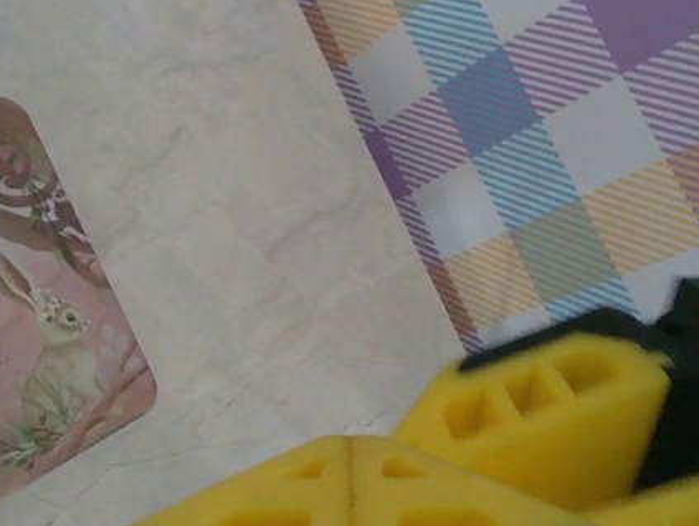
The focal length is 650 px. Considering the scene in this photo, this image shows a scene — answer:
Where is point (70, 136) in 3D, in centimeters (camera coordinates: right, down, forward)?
(-19.5, -8.8, 44.6)

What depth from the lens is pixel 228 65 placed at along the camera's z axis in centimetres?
59.3

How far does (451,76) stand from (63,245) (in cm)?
50.0

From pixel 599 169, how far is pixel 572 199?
40 millimetres

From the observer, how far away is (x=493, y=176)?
0.704 metres

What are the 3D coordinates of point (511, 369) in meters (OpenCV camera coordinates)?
(0.031, 0.020, 0.126)

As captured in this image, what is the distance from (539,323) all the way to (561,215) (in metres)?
0.123

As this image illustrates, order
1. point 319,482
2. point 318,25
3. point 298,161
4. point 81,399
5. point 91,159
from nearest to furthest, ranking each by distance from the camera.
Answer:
point 319,482, point 81,399, point 91,159, point 298,161, point 318,25

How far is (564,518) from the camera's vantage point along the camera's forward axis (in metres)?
0.069

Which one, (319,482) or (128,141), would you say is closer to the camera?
(319,482)

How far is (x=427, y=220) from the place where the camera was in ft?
2.510

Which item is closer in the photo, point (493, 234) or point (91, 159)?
point (91, 159)

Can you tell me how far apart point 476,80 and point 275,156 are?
247 mm

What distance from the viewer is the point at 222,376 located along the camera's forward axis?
467 millimetres

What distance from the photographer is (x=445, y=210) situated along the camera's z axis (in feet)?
2.452

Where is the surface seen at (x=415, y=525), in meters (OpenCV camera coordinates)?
(0.007, 0.028, 0.072)

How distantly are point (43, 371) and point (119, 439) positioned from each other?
0.387 ft

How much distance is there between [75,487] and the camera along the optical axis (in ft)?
1.213

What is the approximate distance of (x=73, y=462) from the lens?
1.226 feet

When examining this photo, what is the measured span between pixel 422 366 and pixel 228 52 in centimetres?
35.2

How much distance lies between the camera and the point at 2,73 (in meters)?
0.425

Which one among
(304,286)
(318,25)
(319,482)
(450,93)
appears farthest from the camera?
(318,25)

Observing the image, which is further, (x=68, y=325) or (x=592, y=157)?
(x=592, y=157)
